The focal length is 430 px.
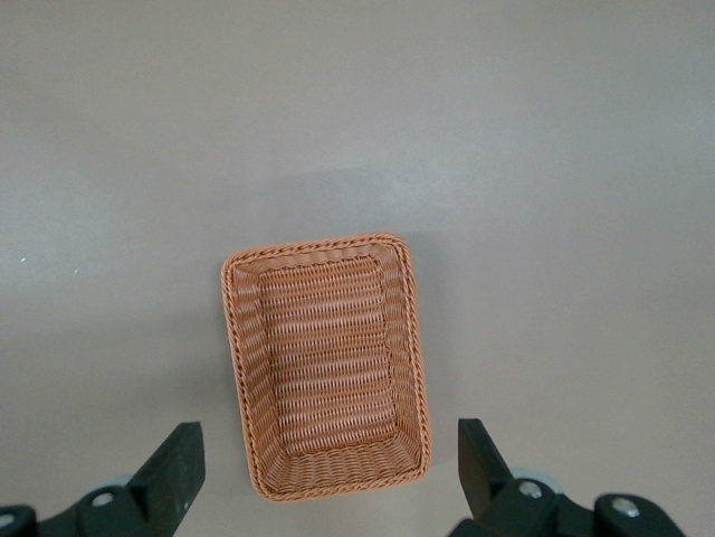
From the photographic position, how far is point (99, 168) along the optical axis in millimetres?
581

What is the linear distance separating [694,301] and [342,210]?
21.19 inches

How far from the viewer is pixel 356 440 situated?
632 millimetres

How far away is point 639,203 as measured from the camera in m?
0.620

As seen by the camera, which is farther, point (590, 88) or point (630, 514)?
point (590, 88)

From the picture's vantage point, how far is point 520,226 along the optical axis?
61.5 cm

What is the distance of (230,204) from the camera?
1.949 ft

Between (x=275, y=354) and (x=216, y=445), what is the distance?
0.529 ft

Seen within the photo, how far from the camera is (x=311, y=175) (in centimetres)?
59.6

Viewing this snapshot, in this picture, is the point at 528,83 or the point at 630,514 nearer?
the point at 630,514

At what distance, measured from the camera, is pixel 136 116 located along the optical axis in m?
0.578

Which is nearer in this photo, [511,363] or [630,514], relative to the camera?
[630,514]

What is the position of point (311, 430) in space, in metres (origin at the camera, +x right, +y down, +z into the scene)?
(-0.071, 0.232, 0.626)

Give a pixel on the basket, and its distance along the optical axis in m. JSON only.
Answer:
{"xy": [331, 476], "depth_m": 0.596}

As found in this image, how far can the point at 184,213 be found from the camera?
59.2 cm

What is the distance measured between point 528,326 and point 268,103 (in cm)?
48.3

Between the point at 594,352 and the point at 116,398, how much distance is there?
0.697 meters

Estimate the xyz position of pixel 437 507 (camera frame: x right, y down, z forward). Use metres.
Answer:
(0.116, 0.357, 0.646)
